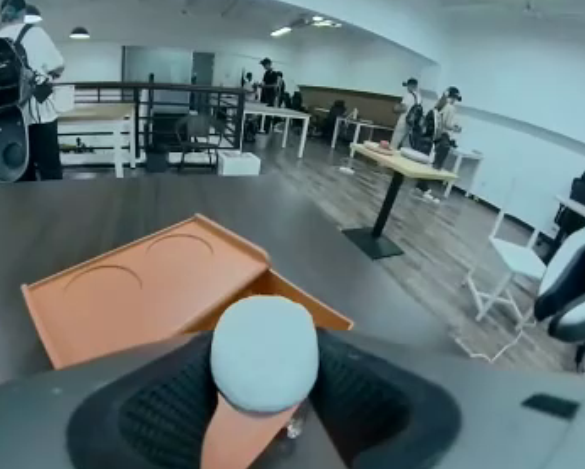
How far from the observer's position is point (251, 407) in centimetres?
8.0

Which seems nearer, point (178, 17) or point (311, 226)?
point (311, 226)

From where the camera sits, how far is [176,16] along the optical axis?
353.3cm

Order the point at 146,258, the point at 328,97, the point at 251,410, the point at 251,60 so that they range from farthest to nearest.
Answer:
the point at 328,97 > the point at 251,60 > the point at 146,258 > the point at 251,410

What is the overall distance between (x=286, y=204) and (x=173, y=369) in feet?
1.99

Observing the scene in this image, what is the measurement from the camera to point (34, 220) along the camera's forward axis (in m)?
0.37

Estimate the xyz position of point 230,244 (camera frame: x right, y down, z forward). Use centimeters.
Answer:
(-8.3, 1.5, 34.2)

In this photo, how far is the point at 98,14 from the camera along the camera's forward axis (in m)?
2.83

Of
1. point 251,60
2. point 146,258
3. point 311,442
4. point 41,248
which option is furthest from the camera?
point 251,60

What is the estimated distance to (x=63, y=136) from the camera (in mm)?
2324

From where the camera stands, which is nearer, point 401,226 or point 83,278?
point 83,278

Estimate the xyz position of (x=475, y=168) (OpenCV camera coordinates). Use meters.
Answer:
(3.206, -1.066, 3.978)

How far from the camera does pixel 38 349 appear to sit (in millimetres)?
199

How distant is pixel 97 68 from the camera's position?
10.958ft

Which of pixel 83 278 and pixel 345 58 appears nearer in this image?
pixel 83 278

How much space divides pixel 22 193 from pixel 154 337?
2.004 ft

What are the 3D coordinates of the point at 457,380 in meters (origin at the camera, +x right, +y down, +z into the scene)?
(0.043, 0.037, 0.058)

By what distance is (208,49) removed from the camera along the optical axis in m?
4.16

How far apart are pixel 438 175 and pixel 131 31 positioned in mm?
5382

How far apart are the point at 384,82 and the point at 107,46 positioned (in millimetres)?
5449

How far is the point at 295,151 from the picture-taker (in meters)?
4.40

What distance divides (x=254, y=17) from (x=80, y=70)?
3628mm

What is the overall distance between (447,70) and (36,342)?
5773 mm
